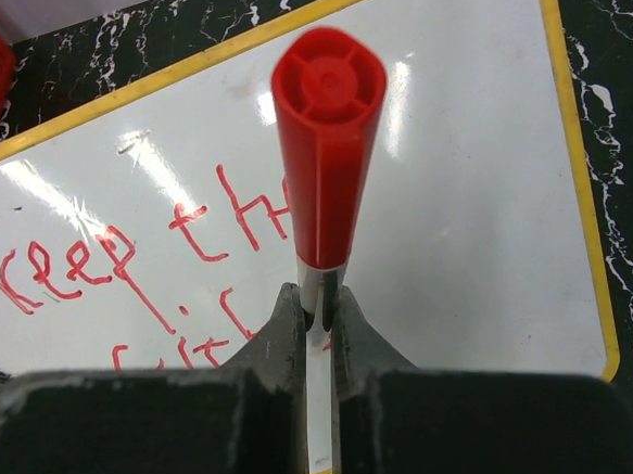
Say the depth of the red marker at pixel column 328, row 141.
A. 1.1 in B. 2.0 in
B
camera to the point at column 14, row 419 longer than camera to the point at column 277, row 269?
A. No B. Yes
A
Estimate how far from the lens the point at column 458, row 228 is.
A. 4.5 in B. 2.9 in C. 6.9 in D. 10.6 in
C
Could you estimate how far the point at column 24, row 95 is from the camera?
A. 92.8 in B. 32.5 in C. 54.9 in D. 19.2 in
D
is the point at column 59, row 349 more distant from the lens than the point at column 612, row 259
A. Yes B. No
B
